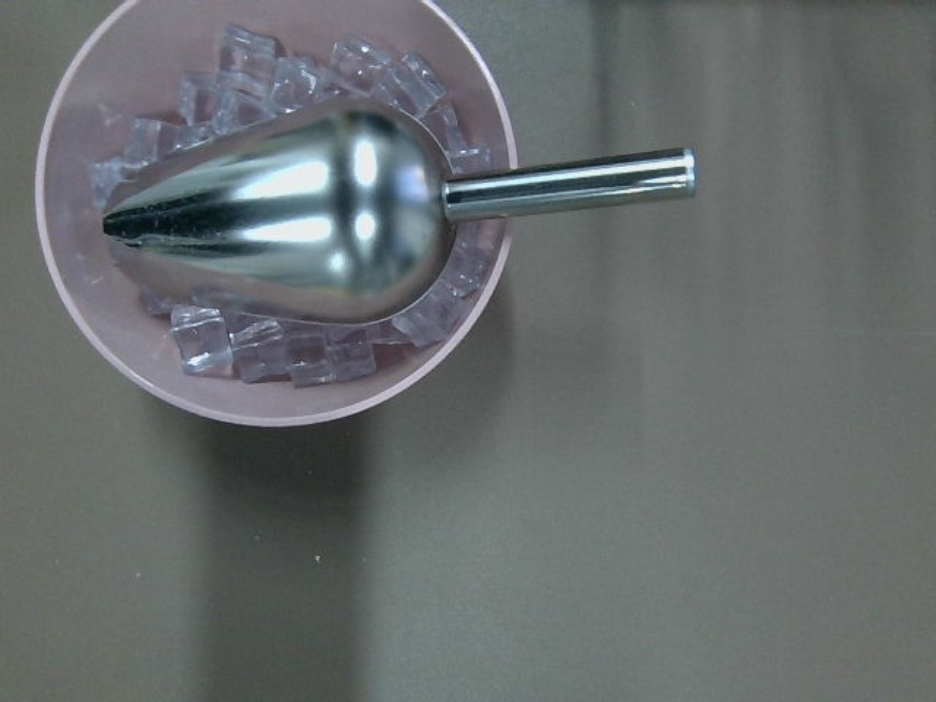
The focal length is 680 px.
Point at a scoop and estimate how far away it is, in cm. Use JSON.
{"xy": [316, 215], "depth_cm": 26.5}
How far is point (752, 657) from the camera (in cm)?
36.5
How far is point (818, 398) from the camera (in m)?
0.368
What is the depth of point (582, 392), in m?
0.369
